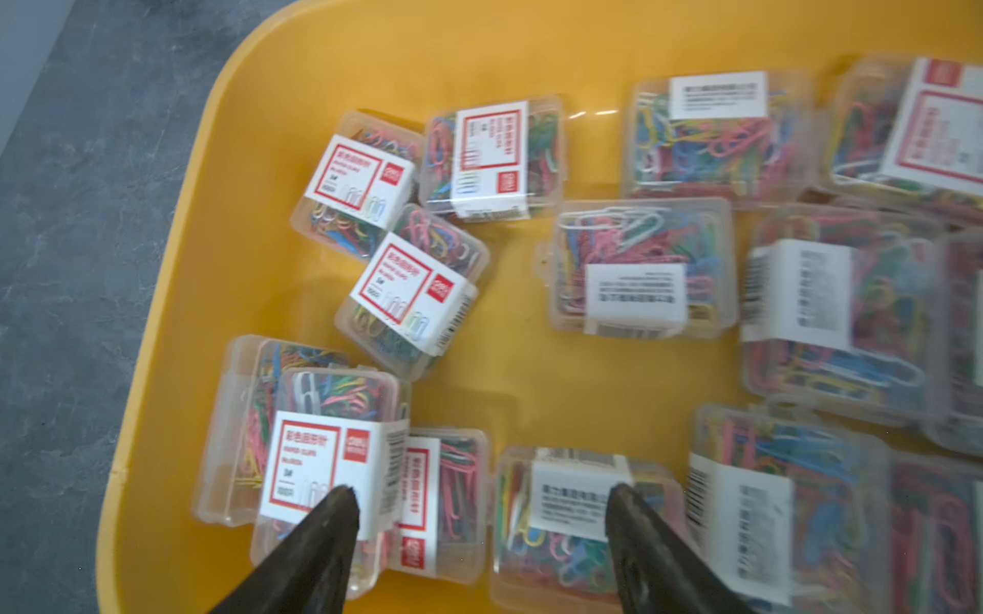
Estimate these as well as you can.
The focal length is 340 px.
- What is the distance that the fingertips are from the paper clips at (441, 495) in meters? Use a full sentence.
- The paper clips at (441, 495) are located 0.050 m from the end effector's fingertips.
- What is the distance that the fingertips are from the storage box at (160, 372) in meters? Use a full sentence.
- The storage box at (160, 372) is located 0.132 m from the end effector's fingertips.
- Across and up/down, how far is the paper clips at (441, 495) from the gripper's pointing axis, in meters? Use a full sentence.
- The in-plane displacement from the gripper axis to the paper clips at (441, 495) amounts to 0.017 m to the left and 0.037 m down.
